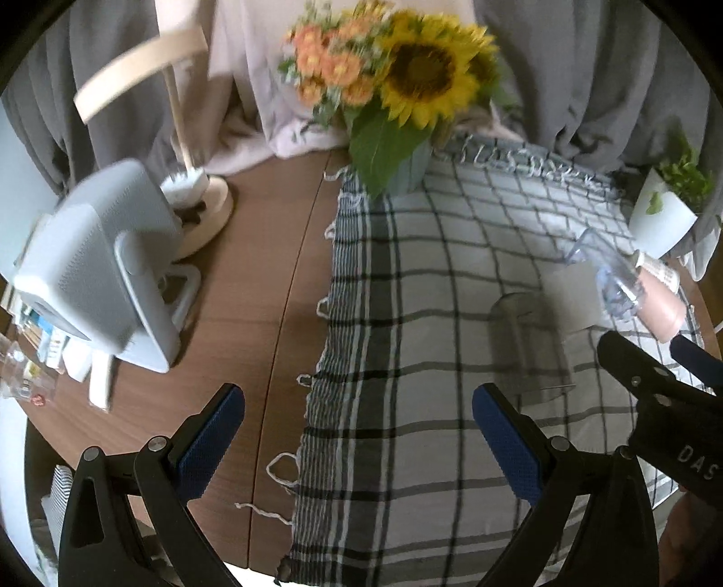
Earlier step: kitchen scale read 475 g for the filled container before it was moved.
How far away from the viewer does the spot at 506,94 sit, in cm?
~28.2 cm
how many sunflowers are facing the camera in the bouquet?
One big sunflower is facing the camera.
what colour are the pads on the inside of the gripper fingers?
dark blue
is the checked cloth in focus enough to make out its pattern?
yes, pattern is clear
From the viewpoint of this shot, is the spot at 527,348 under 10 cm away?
No
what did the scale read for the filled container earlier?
The scale read 475 g.
